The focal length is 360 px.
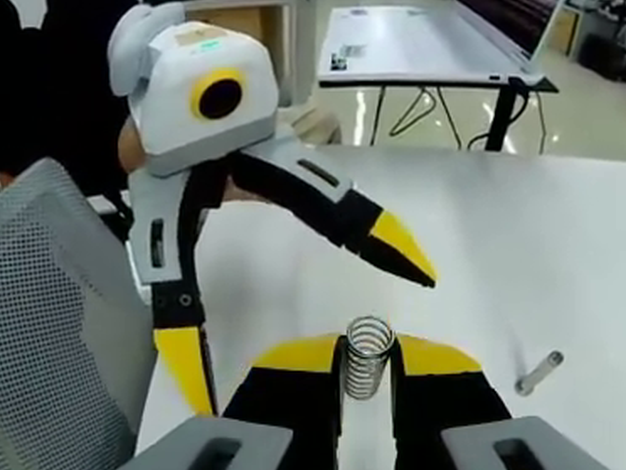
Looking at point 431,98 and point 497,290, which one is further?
point 431,98

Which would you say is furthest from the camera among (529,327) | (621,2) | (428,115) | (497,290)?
(621,2)

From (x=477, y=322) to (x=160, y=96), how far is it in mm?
292

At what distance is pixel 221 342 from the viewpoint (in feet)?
0.940

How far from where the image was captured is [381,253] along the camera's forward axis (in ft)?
0.622

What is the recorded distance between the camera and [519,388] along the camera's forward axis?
0.773 feet

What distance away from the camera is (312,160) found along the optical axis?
8.03 inches

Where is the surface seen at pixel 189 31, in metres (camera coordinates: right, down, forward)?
(-0.063, -0.095, 0.145)

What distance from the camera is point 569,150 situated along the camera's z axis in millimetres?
1921

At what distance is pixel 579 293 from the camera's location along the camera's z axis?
289 mm

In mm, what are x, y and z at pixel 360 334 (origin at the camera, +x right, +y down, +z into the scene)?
(16, 35, 122)

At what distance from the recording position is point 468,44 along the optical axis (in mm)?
390

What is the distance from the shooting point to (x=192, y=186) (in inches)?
7.18

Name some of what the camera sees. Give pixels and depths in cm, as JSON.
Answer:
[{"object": "spring", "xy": [369, 357], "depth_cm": 11.7}]

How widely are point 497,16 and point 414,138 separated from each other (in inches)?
70.34

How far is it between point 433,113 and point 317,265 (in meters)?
2.346

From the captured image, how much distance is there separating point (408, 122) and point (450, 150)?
1.924m

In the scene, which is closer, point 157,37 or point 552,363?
point 157,37
